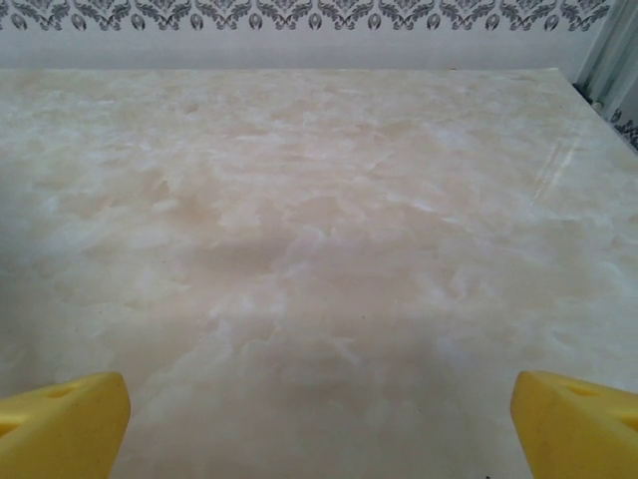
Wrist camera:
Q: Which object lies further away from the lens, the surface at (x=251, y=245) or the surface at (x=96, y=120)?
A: surface at (x=96, y=120)
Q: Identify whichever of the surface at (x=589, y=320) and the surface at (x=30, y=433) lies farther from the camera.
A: surface at (x=589, y=320)
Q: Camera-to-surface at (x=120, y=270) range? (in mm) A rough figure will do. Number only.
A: 230
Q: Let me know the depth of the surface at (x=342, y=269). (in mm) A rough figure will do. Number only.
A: 231
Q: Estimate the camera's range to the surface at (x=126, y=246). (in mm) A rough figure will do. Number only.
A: 243
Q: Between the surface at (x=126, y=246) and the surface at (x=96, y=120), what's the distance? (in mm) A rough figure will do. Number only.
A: 168
